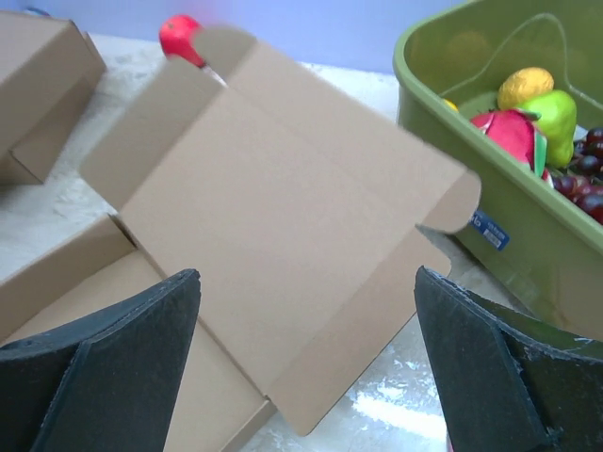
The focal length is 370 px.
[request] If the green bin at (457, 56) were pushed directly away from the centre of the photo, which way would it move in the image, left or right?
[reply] right
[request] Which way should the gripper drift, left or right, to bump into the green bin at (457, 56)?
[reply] right
